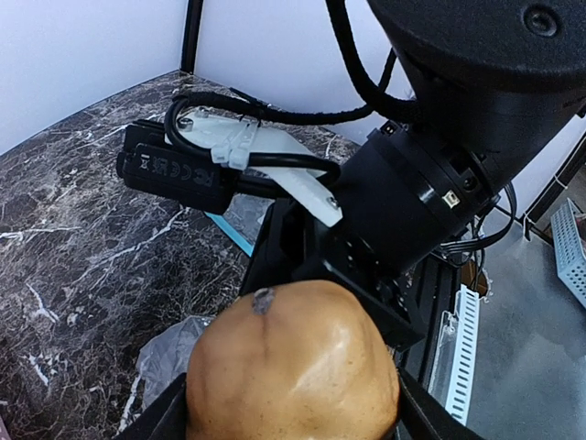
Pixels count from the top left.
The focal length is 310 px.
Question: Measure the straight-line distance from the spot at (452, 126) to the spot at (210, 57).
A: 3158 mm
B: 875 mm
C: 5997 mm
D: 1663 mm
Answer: B

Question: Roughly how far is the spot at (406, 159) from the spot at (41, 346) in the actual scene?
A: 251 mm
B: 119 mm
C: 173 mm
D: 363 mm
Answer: D

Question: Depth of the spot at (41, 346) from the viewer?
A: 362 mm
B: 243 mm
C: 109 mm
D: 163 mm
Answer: B

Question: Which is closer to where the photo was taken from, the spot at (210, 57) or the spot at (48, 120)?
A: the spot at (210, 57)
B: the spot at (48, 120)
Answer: B

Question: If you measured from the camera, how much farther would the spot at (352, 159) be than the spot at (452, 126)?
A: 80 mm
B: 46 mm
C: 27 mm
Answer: B

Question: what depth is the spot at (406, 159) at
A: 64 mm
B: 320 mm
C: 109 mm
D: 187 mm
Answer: C

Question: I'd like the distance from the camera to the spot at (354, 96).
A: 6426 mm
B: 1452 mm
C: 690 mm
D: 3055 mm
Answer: C

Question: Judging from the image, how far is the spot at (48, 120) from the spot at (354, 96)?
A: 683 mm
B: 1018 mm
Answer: A

